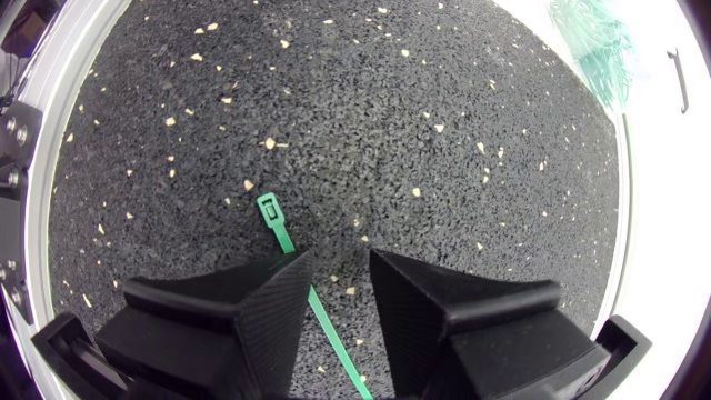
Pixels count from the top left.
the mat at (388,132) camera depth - 12.6 centimeters
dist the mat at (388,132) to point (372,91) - 2.4 centimeters
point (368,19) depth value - 13.0 centimeters
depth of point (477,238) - 13.3 centimeters
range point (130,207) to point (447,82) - 19.5 centimeters
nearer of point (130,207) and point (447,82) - Point (130,207)
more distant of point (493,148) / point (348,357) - Point (493,148)
